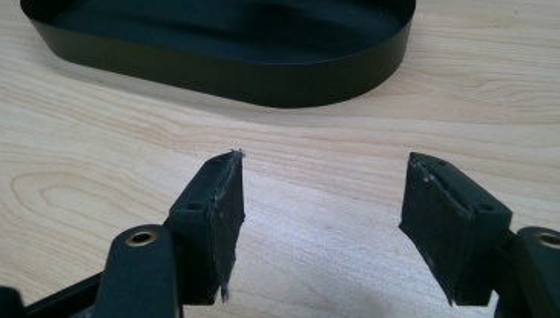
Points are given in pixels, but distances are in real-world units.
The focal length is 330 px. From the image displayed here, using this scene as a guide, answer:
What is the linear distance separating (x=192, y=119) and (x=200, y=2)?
0.479ft

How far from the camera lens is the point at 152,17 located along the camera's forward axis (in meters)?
0.280

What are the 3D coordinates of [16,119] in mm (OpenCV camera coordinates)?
(-162, -25, 213)

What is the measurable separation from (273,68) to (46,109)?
0.150 metres

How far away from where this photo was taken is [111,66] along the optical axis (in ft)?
0.762

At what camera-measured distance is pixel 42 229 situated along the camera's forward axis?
0.158 metres

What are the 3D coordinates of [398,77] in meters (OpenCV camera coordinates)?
(0.074, -0.051, 0.206)

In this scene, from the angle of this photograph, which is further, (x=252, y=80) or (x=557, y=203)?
(x=252, y=80)

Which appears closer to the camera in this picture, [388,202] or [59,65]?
[388,202]

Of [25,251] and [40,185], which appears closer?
[25,251]

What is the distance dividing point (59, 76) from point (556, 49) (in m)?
0.338

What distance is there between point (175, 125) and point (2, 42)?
195 millimetres

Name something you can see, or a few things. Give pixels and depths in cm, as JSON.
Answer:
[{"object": "tray wall", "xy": [280, 86], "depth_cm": 18.5}]

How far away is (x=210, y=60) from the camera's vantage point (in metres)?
0.189

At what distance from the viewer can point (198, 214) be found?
7.1 cm

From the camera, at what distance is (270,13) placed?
0.269 metres

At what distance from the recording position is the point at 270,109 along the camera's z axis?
0.197 meters

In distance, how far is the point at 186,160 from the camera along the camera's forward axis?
0.178m
